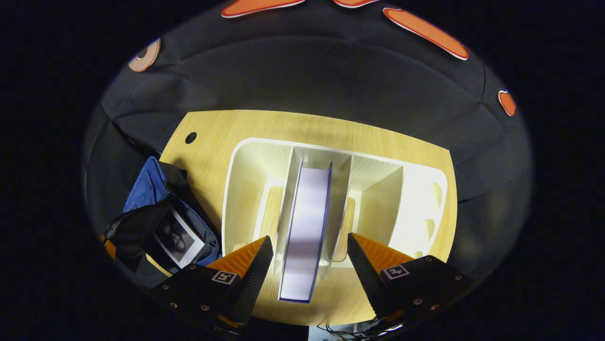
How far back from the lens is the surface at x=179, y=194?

About 11.5 inches

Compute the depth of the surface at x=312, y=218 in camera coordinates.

About 4.5 inches

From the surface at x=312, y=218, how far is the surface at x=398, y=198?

About 5.6 inches

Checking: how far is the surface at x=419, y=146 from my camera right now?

About 15.0 inches

